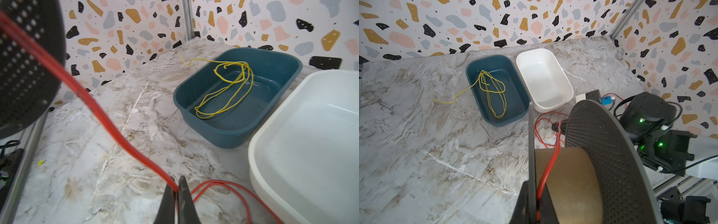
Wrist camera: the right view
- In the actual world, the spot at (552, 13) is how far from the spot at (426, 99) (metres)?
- The distance is about 0.580 metres.
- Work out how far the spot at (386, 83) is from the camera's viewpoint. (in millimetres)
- It's roughly 428 millimetres from the lens.
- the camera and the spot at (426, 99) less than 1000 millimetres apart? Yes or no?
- Yes.
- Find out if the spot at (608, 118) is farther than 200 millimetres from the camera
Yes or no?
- No.
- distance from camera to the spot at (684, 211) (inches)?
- It's 14.3 inches away.
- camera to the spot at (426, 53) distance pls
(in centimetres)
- The camera is 49.3 centimetres from the spot at (426, 53).
